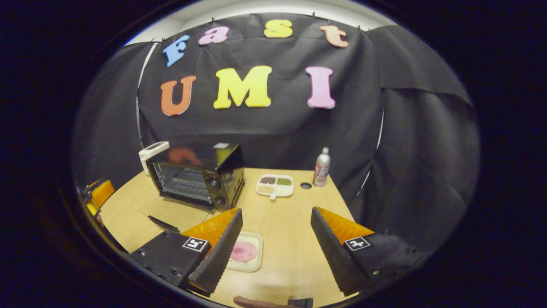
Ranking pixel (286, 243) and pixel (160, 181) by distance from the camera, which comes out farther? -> Pixel (160, 181)
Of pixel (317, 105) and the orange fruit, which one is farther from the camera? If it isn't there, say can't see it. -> can't see it
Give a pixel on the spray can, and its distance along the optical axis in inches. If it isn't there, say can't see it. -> (322, 167), 23.2 inches
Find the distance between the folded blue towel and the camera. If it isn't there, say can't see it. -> can't see it
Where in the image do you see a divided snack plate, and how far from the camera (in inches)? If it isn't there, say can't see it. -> (275, 184), 24.4 inches
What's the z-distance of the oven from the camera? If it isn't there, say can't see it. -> 22.9 inches
